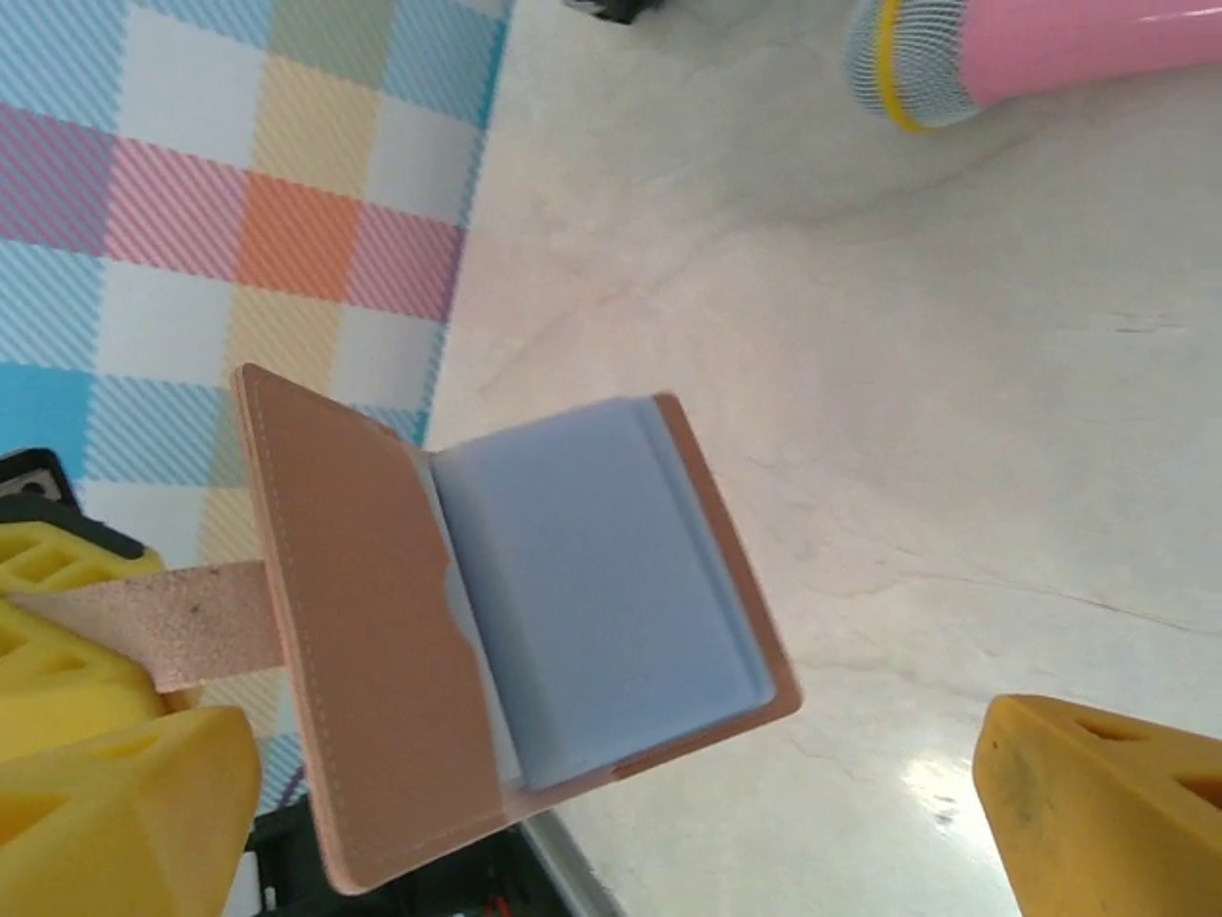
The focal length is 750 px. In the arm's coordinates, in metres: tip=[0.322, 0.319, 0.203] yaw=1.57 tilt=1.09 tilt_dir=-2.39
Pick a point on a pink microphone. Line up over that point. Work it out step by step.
Pink microphone: pixel (930, 62)
Where the gripper would land: (1165, 686)
Error right in the picture ≈ -0.015 m
Error up in the picture ≈ 0.185 m
Picture right, in the arm's axes = (cos(yaw), sin(yaw)) = (cos(1.57), sin(1.57)) = (0.001, 1.000)
Picture up, in the arm's axes = (-sin(yaw), cos(yaw)) = (-1.000, 0.001)
Move = error right * picture right + error up * picture up = -0.015 * (0.001, 1.000) + 0.185 * (-1.000, 0.001) = (-0.185, -0.015) m
Target = tip + move = (0.322, 0.319) + (-0.185, -0.015) = (0.137, 0.304) m
Length of the move = sqrt((-0.185)^2 + (-0.015)^2) = 0.186 m
Already lined up (within 0.02 m)? 0.186 >= 0.02, so no
